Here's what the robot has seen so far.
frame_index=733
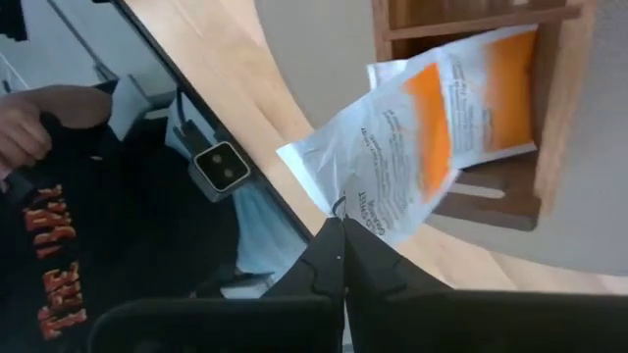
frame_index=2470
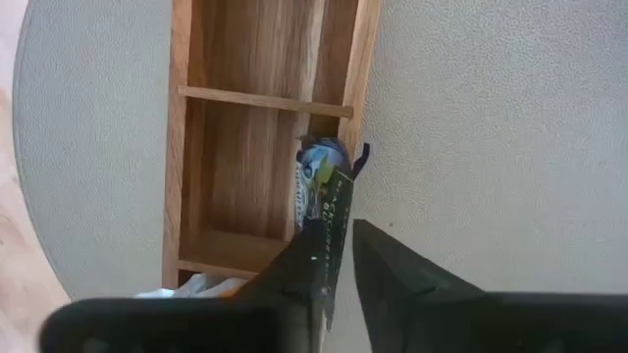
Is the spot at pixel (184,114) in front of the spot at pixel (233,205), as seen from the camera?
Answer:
yes
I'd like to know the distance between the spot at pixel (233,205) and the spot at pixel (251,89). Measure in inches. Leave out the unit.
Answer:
2.5
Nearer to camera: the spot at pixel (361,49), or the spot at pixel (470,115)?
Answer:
spot at pixel (361,49)
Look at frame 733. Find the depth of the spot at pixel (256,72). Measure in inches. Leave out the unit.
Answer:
10.6
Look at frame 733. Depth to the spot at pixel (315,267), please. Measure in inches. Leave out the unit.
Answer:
2.7
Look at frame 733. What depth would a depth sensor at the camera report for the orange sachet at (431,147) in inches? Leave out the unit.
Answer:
5.2
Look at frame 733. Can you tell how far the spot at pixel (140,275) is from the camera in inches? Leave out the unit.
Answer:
21.1
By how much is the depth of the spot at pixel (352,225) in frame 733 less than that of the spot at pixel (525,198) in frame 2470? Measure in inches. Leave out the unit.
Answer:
3.0
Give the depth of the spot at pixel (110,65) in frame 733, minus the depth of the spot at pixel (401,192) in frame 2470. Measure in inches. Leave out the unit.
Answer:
74.2
